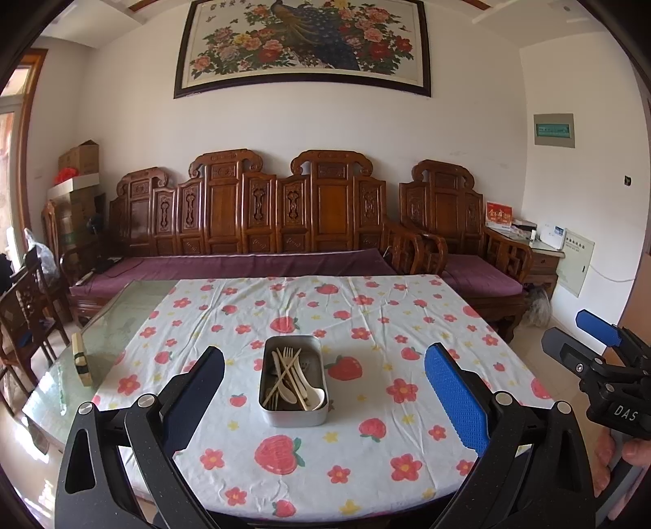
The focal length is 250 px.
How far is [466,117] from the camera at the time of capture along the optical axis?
136.8cm

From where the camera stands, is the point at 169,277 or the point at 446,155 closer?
the point at 169,277

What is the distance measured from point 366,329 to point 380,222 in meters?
1.048

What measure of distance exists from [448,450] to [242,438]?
364 mm

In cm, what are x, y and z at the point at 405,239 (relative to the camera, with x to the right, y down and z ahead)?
(40.0, -18.7, 119.7)

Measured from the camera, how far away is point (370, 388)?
47.7 cm

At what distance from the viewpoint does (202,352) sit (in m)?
0.547

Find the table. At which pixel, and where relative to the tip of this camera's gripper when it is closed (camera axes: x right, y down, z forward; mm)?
(358, 318), offset (97, 84, 583)

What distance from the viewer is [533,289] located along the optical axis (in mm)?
1379

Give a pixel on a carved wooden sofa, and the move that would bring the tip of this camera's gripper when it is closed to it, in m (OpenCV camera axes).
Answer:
(285, 220), offset (-0.247, -0.386, 1.386)

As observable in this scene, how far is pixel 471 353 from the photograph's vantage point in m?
0.554

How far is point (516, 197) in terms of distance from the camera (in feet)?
5.268

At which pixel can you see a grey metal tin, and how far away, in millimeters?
(294, 414), 366 millimeters

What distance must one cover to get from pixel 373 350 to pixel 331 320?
0.164m

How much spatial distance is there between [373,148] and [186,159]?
127.1 centimetres

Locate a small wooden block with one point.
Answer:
(80, 358)

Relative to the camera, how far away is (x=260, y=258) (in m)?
1.441

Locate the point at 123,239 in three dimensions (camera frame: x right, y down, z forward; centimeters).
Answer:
(-153.7, -28.6, 143.9)

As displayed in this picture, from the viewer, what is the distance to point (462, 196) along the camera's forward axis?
1.544 m

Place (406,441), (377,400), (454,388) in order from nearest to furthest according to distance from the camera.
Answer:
(454,388), (406,441), (377,400)

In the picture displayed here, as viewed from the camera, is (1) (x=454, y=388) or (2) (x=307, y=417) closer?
(1) (x=454, y=388)
